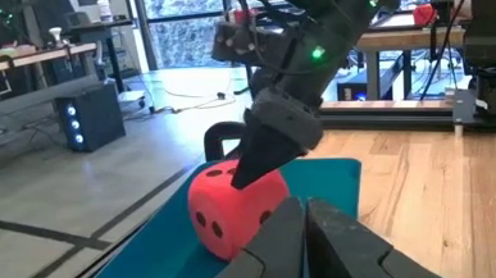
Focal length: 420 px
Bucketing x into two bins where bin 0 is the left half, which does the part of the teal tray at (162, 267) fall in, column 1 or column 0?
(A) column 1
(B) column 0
(B) column 0
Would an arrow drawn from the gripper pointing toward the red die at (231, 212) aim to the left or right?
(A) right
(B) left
(B) left
